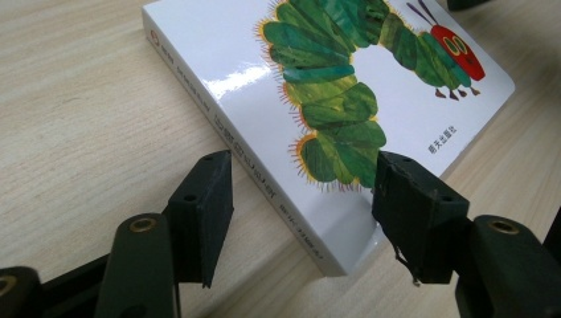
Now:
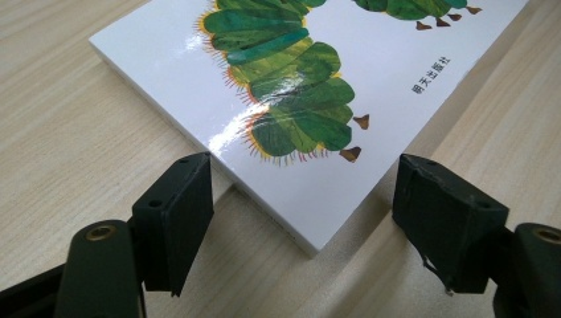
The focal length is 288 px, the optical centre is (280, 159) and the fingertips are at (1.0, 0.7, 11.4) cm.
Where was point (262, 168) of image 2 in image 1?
[307, 190]
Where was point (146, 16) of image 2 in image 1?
[204, 4]
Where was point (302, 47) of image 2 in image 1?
[348, 83]
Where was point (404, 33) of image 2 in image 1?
[426, 96]
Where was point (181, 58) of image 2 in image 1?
[240, 61]
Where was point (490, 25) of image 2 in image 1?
[484, 108]
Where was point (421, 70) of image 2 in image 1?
[436, 133]
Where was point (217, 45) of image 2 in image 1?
[275, 57]
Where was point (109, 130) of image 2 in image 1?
[139, 110]
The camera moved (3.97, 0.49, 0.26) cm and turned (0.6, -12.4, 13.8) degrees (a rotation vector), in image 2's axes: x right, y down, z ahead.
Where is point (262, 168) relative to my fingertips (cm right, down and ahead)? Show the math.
Same point in image 1: (307, 190)
Lens distortion: small
With the camera's turn undone = (307, 190) rotated by (-0.6, 12.4, -13.8) degrees = (379, 179)
Disparity in x = 379 - 262 = 117 px
Pixels from centre = 379 - 280 = 99 px
Depth = (focal length * move right - pixels from centre * move ahead) / disparity = (288 * 3.97 - 99 * 0.26) / 117 = (1143.36 - 25.74) / 117 = 1117.62 / 117 = 9.6 cm
Right of the camera = (x - centre x) * depth / focal length = (262 - 280) * 9.6 / 288 = -0.6 cm
Down from the camera = (y - centre y) * depth / focal length = (168 - 159) * 9.6 / 288 = 0.3 cm
From the fingertips = (right, down, depth) - fingertips = (-0.6, 0.3, 9.6) - (1.0, 0.7, 11.4) = (-1.6, -0.4, -1.8) cm
Would the fingertips close on that exact spot? yes
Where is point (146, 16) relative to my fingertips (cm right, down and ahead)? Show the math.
Same point in image 1: (204, 4)
Lens distortion: small
With the camera's turn undone = (204, 4) rotated by (-0.6, 12.4, -13.8) degrees = (235, 29)
Disparity in x = 235 - 146 = 89 px
Pixels from centre = 235 - 280 = -45 px
Depth = (focal length * move right - pixels from centre * move ahead) / disparity = (288 * 3.97 - (-45) * 0.26) / 89 = (1143.36 - (-11.7)) / 89 = 1155.06 / 89 = 13.0 cm
Right of the camera = (x - centre x) * depth / focal length = (146 - 280) * 13.0 / 288 = -6.0 cm
Down from the camera = (y - centre y) * depth / focal length = (16 - 159) * 13.0 / 288 = -6.5 cm
From the fingertips = (right, down, depth) - fingertips = (-6.0, -6.5, 13.0) - (1.0, 0.7, 11.4) = (-7.0, -7.2, 1.6) cm
Would the fingertips close on that exact spot? no
